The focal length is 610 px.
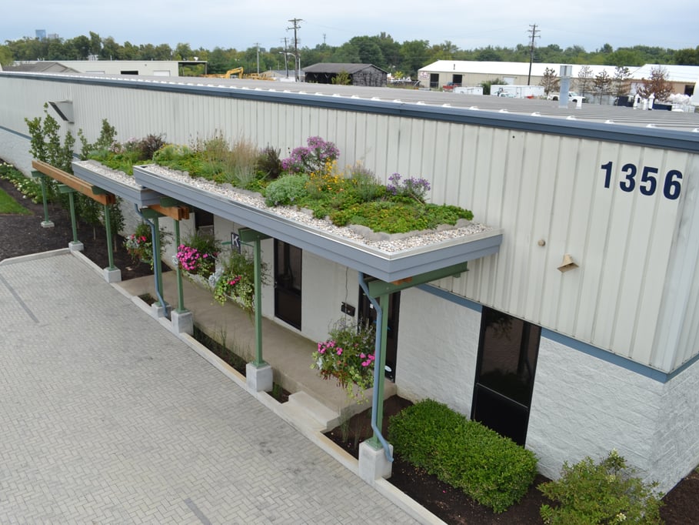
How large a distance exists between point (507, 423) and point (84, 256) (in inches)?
530

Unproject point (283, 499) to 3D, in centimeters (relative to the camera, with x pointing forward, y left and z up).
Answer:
(788, 86, -307)

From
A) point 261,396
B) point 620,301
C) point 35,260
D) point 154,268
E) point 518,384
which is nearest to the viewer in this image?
point 620,301

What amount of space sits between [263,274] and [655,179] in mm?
7698

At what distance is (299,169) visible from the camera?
34.0ft

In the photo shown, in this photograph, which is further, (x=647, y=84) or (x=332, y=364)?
(x=647, y=84)

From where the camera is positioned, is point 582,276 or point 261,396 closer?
point 582,276

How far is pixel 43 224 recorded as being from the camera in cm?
2035

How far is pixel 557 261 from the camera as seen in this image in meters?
7.37

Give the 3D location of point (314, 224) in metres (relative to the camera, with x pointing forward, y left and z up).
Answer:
(8.53, 0.50, 0.53)

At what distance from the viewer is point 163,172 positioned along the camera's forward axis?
12202mm

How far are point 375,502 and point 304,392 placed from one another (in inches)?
110

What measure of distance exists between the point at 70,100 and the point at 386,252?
685 inches

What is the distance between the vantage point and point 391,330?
10.2 m

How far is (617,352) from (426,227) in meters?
2.68

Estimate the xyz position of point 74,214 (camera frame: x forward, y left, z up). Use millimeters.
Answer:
(17111, 7827, 1367)

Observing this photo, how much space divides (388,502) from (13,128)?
27.7 metres

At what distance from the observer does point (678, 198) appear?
6.20 meters

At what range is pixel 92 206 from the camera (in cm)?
1824

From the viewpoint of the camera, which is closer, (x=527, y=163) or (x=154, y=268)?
(x=527, y=163)

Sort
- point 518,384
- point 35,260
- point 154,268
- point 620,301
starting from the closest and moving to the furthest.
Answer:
point 620,301 < point 518,384 < point 154,268 < point 35,260

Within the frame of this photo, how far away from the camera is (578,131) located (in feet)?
22.6

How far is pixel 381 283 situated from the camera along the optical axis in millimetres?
7585
